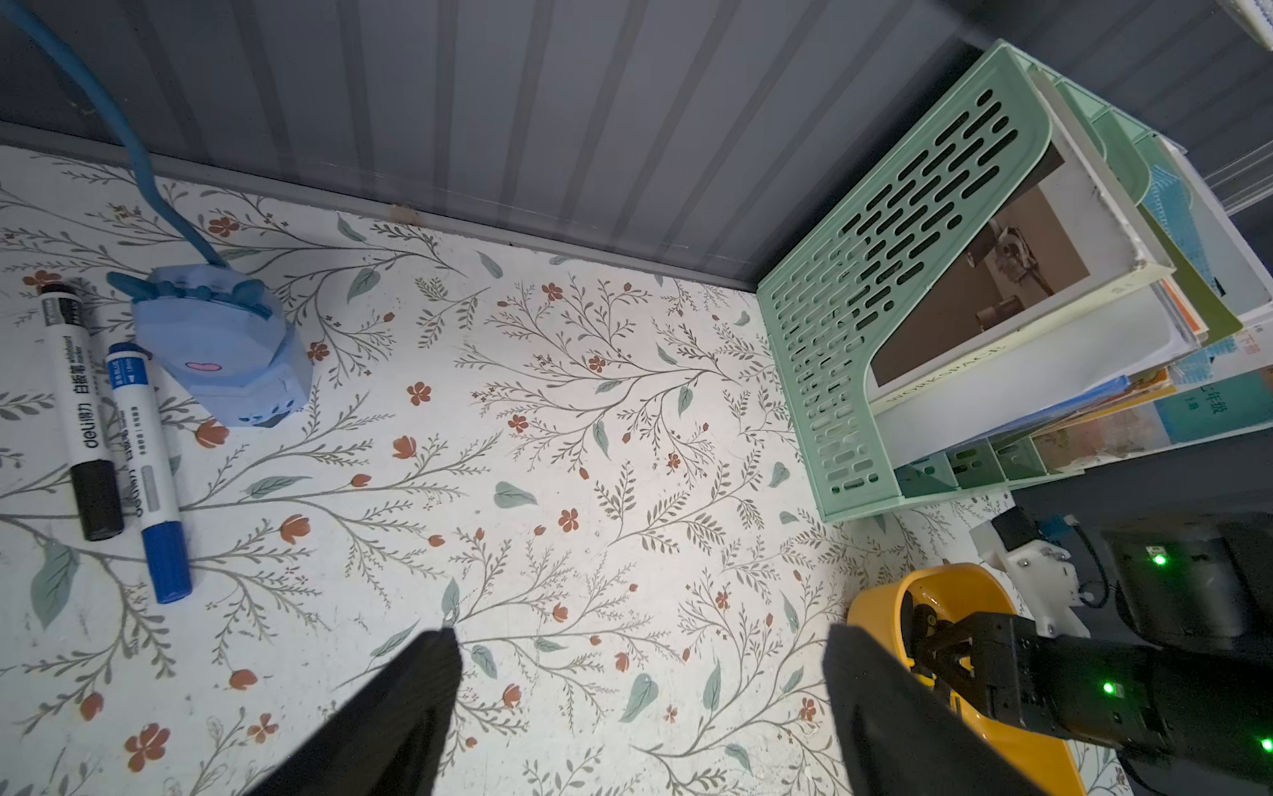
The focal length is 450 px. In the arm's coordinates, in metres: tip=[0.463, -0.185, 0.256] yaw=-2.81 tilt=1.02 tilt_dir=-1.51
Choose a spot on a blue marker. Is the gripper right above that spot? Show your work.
Blue marker: at (156, 507)
Where the gripper would land: (489, 652)
Gap right in the picture ≈ -0.181 m
Gap up in the picture ≈ 0.063 m
Picture right, in the arm's axes = (cos(yaw), sin(yaw)) = (cos(-2.81), sin(-2.81)) = (-0.946, -0.326)
Picture up, in the arm's axes = (-sin(yaw), cos(yaw)) = (0.326, -0.946)
Move = gap right × picture right + gap up × picture up = -0.181 × (-0.946, -0.326) + 0.063 × (0.326, -0.946) = (0.192, -0.001) m
New position = tip + move = (0.463, -0.185) + (0.192, -0.001) = (0.655, -0.186) m
Distance to move = √(0.192² + (-0.001)²) = 0.192 m
Lined up (within 0.02 m)? 0.192 ≥ 0.02, so no
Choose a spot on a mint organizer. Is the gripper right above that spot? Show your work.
Mint organizer: at (837, 296)
Where the gripper would land: (489, 652)
Gap right in the picture ≈ 0.261 m
Gap up in the picture ≈ 0.275 m
Picture right, in the arm's axes = (cos(yaw), sin(yaw)) = (cos(-2.81), sin(-2.81)) = (-0.946, -0.326)
Picture up, in the arm's axes = (-sin(yaw), cos(yaw)) = (0.326, -0.946)
Move = gap right × picture right + gap up × picture up = 0.261 × (-0.946, -0.326) + 0.275 × (0.326, -0.946) = (-0.157, -0.345) m
New position = tip + move = (0.463, -0.185) + (-0.157, -0.345) = (0.306, -0.530) m
Distance to move = √((-0.157)² + (-0.345)²) = 0.379 m
Lined up (within 0.02 m)? 0.379 ≥ 0.02, so no
